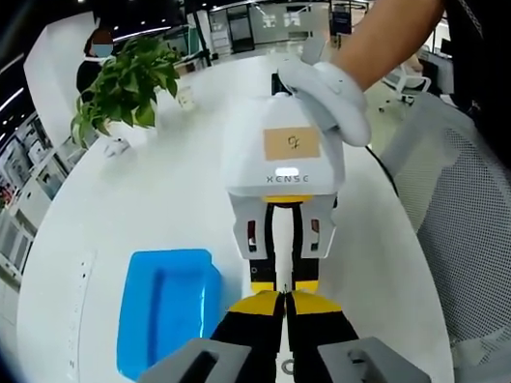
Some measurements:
After mirroring the image top-to-bottom, is the potted plant on the left or right side?
Answer: Left
Should a centred tool travel towards or away from the right side of the frame to grab the potted plant?
Answer: Away from
